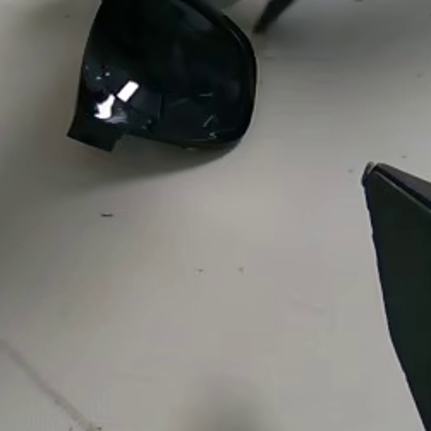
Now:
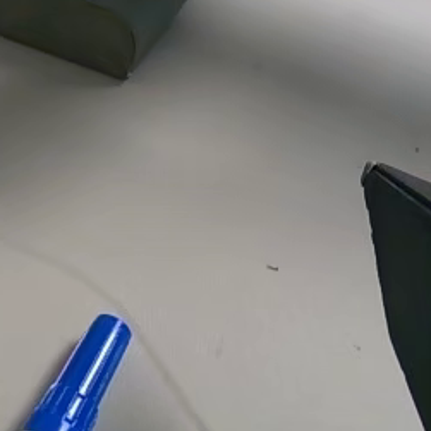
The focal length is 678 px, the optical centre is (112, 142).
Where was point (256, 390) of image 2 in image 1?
[101, 344]
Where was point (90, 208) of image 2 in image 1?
out of view
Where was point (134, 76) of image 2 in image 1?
out of view
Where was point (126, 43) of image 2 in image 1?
out of view
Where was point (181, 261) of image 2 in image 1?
[11, 236]
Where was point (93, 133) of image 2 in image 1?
out of view
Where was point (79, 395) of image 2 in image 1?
out of view
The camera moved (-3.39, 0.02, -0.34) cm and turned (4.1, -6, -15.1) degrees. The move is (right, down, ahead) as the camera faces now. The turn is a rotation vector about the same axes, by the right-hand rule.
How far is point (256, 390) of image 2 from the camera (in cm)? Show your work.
Same point in image 1: (101, 344)
Lens distortion: small
Corrected for the turn = (101, 344) rotated by (-4.1, 6, 15.1) degrees = (112, 397)
Disparity in x = 112 − 256 = -144 px
Pixels from centre = 112 − 112 = 0 px
Depth = (focal length × move right − pixels from centre × move ahead) / disparity = (678 × (-3.39) − 0 × (-0.34)) / (-144) = (-2298.42 − 0) / (-144) = -2298.42 / (-144) = 16.0 cm
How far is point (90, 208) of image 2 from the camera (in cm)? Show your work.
Same point in image 1: out of view, so can't triangulate
Estimated depth ≈ 19.3 cm
